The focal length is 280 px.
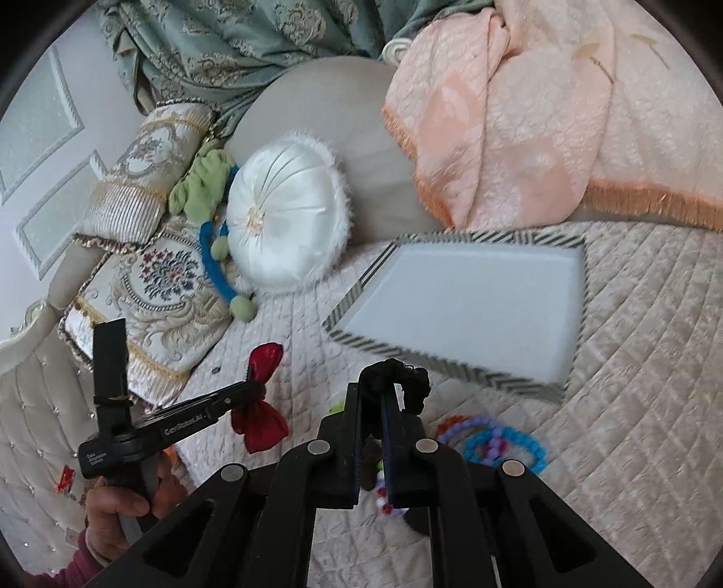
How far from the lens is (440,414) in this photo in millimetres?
262

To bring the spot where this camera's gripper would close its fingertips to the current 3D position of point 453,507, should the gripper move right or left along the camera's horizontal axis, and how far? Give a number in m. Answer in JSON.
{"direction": "right", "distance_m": 0.020}

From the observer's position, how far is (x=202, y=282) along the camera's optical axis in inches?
26.00

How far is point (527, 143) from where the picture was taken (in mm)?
312

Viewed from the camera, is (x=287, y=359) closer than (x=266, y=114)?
Yes

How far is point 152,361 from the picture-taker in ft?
1.786

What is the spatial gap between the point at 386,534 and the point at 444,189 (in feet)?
1.663

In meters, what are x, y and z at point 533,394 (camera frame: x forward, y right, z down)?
(0.215, 0.155, 0.067)

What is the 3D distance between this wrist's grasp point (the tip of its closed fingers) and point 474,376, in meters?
0.165

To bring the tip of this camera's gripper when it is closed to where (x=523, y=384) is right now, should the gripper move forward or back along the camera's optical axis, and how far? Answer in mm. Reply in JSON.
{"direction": "forward", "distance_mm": 82}

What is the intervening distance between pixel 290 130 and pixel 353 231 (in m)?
0.315

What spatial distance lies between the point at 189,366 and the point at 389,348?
0.560 meters

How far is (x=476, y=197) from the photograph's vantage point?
43.0cm

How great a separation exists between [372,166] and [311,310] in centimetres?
32.7

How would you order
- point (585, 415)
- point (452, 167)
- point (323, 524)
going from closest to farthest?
point (585, 415) < point (323, 524) < point (452, 167)

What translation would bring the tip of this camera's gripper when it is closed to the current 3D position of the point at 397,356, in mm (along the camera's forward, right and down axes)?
(191, 38, 4)

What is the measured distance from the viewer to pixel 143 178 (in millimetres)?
567

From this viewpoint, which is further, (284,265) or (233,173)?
(233,173)

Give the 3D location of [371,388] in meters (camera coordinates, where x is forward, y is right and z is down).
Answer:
(0.118, 0.003, 0.029)

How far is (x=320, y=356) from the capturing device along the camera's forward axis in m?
0.423

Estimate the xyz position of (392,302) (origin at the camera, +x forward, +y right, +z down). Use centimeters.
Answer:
(42.3, 4.3, -2.8)

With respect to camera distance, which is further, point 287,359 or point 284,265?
point 284,265

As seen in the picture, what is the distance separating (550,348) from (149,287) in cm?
87.4

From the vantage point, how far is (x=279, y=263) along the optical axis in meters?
0.573

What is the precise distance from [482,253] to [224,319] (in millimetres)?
632

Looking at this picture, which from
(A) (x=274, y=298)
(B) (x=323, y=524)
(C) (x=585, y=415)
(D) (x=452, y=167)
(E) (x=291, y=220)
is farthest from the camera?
(A) (x=274, y=298)

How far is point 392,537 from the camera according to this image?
18.7cm
